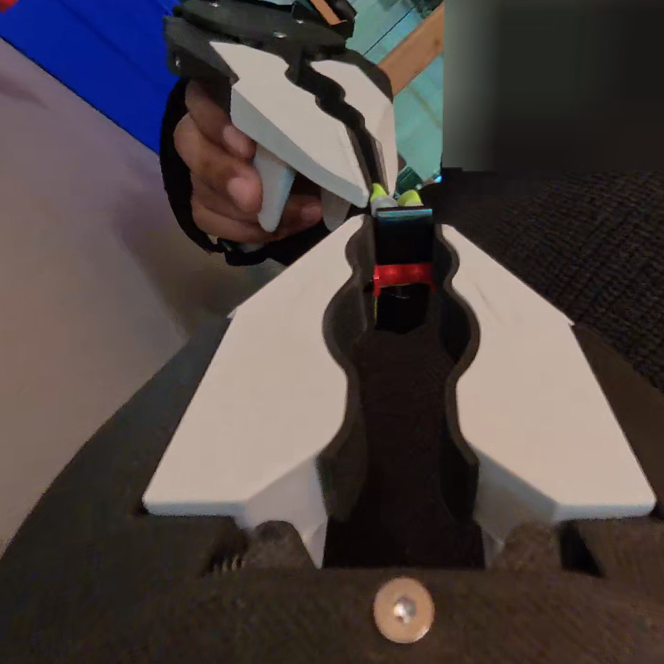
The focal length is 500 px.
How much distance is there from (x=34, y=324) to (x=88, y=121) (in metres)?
0.256

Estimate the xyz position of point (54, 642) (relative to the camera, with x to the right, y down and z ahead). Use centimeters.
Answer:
(-2.7, 3.1, 6.1)

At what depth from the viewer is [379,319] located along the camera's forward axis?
0.153 meters

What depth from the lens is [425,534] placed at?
199mm

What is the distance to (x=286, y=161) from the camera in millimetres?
159

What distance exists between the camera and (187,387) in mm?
87

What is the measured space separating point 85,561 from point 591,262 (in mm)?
205

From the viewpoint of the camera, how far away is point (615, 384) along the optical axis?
0.076 m

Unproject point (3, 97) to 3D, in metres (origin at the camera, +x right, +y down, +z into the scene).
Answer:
(-0.195, -0.146, 0.325)

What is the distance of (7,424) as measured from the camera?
0.587 feet

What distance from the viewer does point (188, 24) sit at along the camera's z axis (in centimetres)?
20.2

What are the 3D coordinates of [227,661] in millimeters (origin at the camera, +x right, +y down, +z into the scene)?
(-9, 30, 53)

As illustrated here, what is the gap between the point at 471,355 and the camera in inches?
3.52

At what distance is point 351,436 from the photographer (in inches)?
2.98
